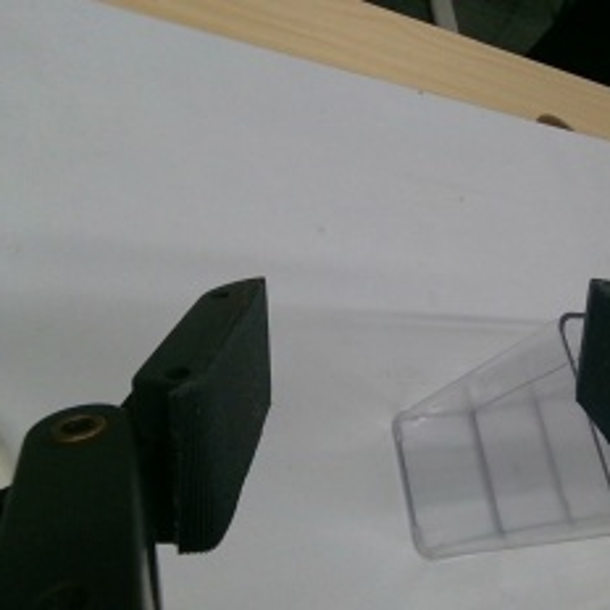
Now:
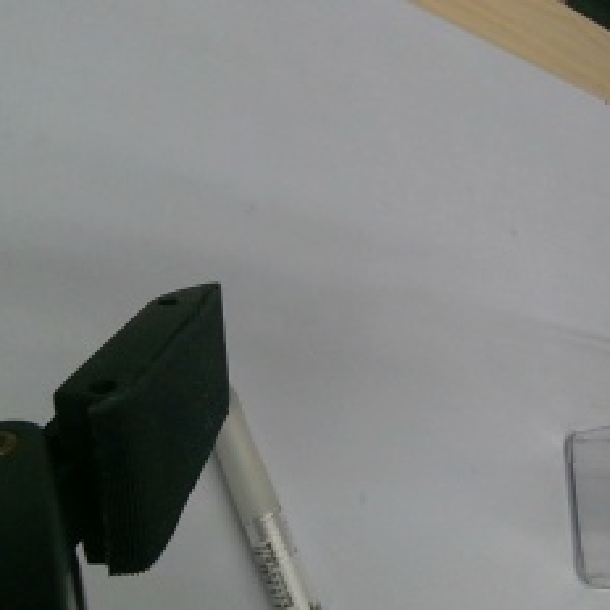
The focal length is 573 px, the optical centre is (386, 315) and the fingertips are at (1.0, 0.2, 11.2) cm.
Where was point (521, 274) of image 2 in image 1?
[334, 268]
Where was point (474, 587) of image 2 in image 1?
[298, 582]
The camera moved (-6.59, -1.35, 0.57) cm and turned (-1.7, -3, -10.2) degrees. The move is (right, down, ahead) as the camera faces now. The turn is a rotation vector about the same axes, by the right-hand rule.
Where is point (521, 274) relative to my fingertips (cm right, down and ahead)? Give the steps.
In image 1: (334, 268)
Lens distortion: small
Corrected for the turn = (334, 268) rotated by (1.7, 3, 10.2) degrees = (375, 245)
Parallax in x = 375 − 521 = -146 px
Pixels from centre = 375 − 386 = -11 px
Depth = (focal length × move right − pixels from centre × move ahead) ÷ parallax = (573 × (-6.59) − (-11) × 0.57) ÷ (-146) = (-3776.07 − (-6.27)) ÷ (-146) = -3769.8 ÷ (-146) = 25.8 cm
Right of the camera = (x − centre x) × depth ÷ focal length = (521 − 386) × 25.8 ÷ 573 = 6.1 cm
Down from the camera = (y − centre y) × depth ÷ focal length = (274 − 315) × 25.8 ÷ 573 = -1.8 cm
From the fingertips = (right, down, depth) − fingertips = (6.1, -1.8, 25.8) − (1.0, 0.2, 11.2) = (5.1, -2.0, 14.6) cm
If I closed now, would that point be between the fingertips? no
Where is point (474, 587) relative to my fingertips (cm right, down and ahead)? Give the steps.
In image 1: (298, 582)
Lens distortion: small
Corrected for the turn = (298, 582) rotated by (1.7, 3, 10.2) degrees = (286, 543)
Parallax in x = 286 − 474 = -188 px
Pixels from centre = 286 − 386 = -100 px
Depth = (focal length × move right − pixels from centre × move ahead) ÷ parallax = (573 × (-6.59) − (-100) × 0.57) ÷ (-188) = (-3776.07 − (-57)) ÷ (-188) = -3719.07 ÷ (-188) = 19.8 cm
Right of the camera = (x − centre x) × depth ÷ focal length = (474 − 386) × 19.8 ÷ 573 = 3.0 cm
Down from the camera = (y − centre y) × depth ÷ focal length = (587 − 315) × 19.8 ÷ 573 = 9.4 cm
From the fingertips = (right, down, depth) − fingertips = (3.0, 9.4, 19.8) − (1.0, 0.2, 11.2) = (2.0, 9.2, 8.6) cm
If I closed now, would that point be between the fingertips? no
